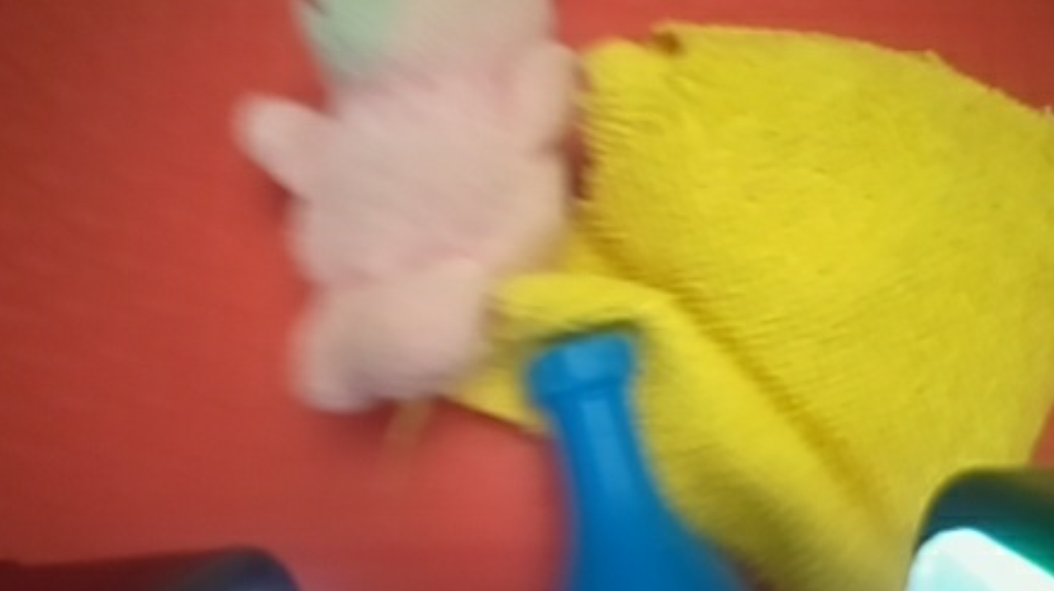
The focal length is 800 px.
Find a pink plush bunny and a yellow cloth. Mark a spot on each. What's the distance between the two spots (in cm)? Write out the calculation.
Pink plush bunny: at (430, 170), depth ≈ 10.9 cm
Yellow cloth: at (847, 242), depth ≈ 11.7 cm
Difference across the image ≈ 6.0 cm
Depth difference = 11.7 − 10.9 = 0.8 cm
Straight-line distance = √(difference across the image² + depth difference²) = √(6.0² + 0.8²) = 6.1 cm
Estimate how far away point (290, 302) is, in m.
0.136
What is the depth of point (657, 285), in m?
0.116
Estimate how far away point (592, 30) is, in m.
0.150
